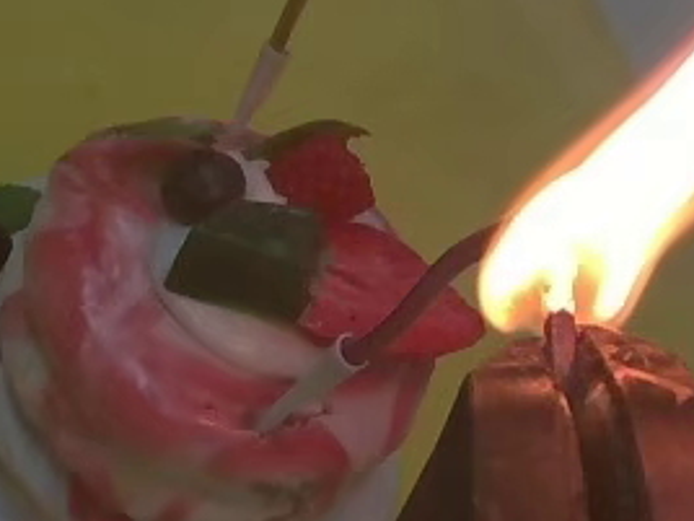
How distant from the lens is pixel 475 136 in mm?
361

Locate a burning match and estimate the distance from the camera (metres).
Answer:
(560,343), 0.093 metres

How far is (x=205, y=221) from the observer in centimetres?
18.1

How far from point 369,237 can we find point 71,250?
51mm

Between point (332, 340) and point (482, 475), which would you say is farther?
point (332, 340)

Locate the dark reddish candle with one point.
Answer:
(420, 299)

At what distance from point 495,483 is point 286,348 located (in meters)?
0.107

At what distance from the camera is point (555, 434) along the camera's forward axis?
7.5 centimetres

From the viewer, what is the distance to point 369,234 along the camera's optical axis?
19.0 centimetres

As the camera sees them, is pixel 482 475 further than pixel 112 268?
No

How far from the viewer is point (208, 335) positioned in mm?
174

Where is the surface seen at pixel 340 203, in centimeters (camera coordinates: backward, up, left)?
(-19.1, 1.0, 0.1)

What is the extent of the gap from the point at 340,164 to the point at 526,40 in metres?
0.251

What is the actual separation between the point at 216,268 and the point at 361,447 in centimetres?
4.3

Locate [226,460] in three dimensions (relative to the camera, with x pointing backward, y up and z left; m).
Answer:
(-0.182, -0.035, 0.021)

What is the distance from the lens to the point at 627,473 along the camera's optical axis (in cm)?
7.2

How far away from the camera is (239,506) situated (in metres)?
0.192

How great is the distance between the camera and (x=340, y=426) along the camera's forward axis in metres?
0.184
